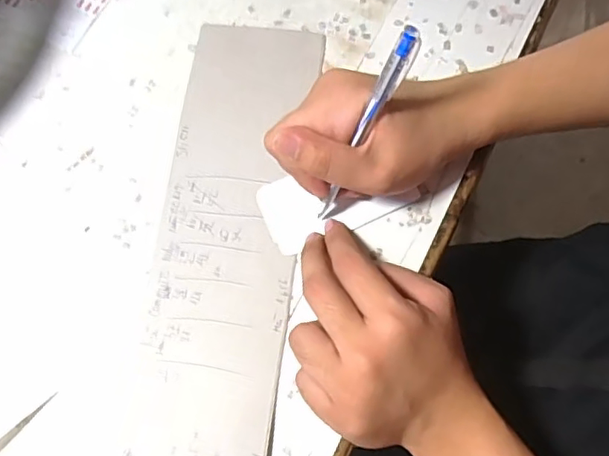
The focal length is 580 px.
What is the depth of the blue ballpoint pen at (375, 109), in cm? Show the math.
Edge pixels: (416, 27), (321, 219)
Actual size parallel to the image plane ≈ 12.1 cm
Size in pixels = √((416 - 321)² + (219 - 27)²) = 214 px
Depth = focal length × actual size / size in pixels = 580 × 12.1 / 214 = 32.8 cm
